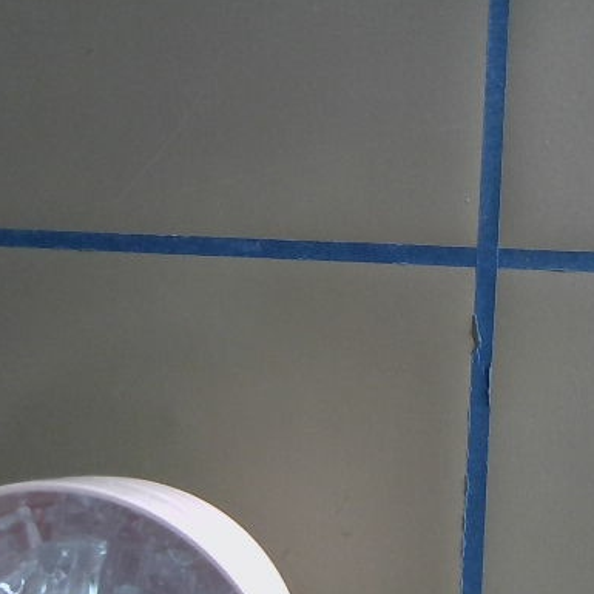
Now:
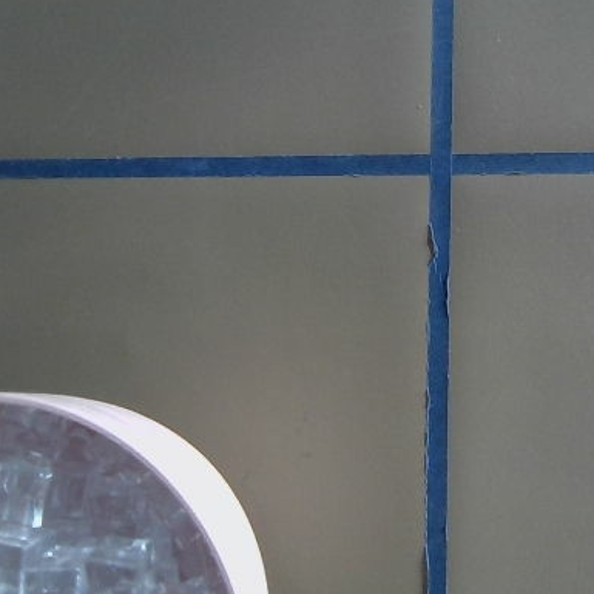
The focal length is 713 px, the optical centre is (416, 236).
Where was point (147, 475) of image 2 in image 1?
[198, 558]
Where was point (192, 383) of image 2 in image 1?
[237, 457]
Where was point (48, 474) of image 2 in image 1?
[103, 550]
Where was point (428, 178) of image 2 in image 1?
[474, 270]
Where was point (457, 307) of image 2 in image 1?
[498, 397]
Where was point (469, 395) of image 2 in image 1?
[507, 483]
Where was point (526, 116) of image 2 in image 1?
[571, 216]
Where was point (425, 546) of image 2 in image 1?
out of view
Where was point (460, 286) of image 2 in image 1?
[502, 376]
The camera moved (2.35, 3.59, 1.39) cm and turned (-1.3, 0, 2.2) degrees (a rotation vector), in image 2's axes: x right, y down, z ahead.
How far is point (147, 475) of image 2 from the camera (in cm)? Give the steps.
Same point in image 1: (198, 558)
Lens distortion: small
With the camera's turn undone = (198, 558) rotated by (1.3, 0, -2.2) degrees = (212, 547)
Parallax in y = 547 - 475 = 72 px
Pixels from centre = 547 - 236 = 311 px
Depth = (focal length · move down - pixels from centre · move ahead) / parallax = (713 · 3.59 - 311 · 1.39) / 72 = (2559.67 - 432.29) / 72 = 2127.38 / 72 = 29.5 cm
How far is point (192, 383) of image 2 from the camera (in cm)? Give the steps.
Same point in image 1: (237, 457)
Lens distortion: small
With the camera's turn undone = (237, 457) rotated by (1.3, 0, -2.2) degrees = (246, 446)
Parallax in y = 446 - 383 = 63 px
Pixels from centre = 446 - 236 = 210 px
Depth = (focal length · move down - pixels from centre · move ahead) / parallax = (713 · 3.59 - 210 · 1.39) / 63 = (2559.67 - 291.9) / 63 = 2267.77 / 63 = 36.0 cm
